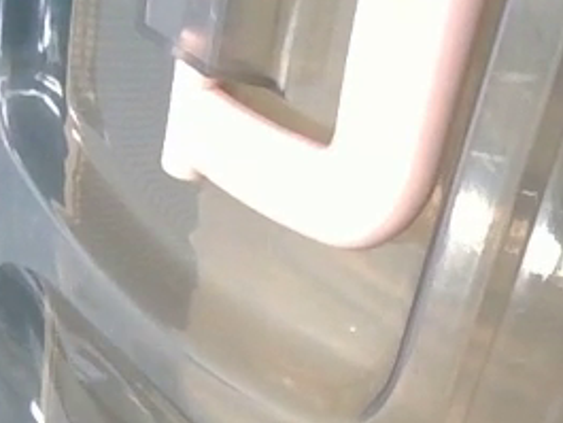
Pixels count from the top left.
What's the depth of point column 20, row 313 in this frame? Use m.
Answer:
0.240 meters
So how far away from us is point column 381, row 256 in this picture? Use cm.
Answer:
15.5 centimeters
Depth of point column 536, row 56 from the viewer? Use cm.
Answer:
12.6 centimeters
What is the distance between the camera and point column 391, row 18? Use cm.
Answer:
12.9 centimeters
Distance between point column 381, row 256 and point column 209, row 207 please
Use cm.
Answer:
4.4 centimeters
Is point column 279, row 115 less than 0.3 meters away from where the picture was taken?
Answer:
yes
